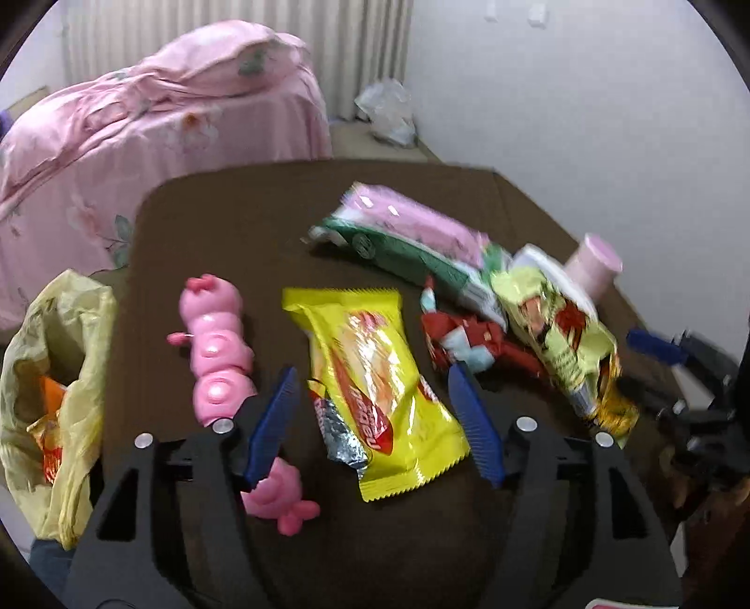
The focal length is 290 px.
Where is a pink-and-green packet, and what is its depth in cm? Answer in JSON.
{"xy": [413, 239], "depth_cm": 19.8}
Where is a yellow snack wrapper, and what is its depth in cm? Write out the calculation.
Pixel: (375, 375)
Endpoints: (314, 405), (414, 359)
Apparent span = sqrt((414 - 314)**2 + (405 - 359)**2) = 110 px
Real span ~ 5.4 cm
Distance = focal length * real span / apparent span = 290 * 5.4 / 110 = 14.2 cm
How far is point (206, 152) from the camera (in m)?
0.352
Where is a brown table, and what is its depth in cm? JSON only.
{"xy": [225, 234], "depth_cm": 22.3}
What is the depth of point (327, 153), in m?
0.495
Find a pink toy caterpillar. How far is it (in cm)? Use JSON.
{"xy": [218, 356], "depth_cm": 12.6}
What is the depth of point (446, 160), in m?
1.350
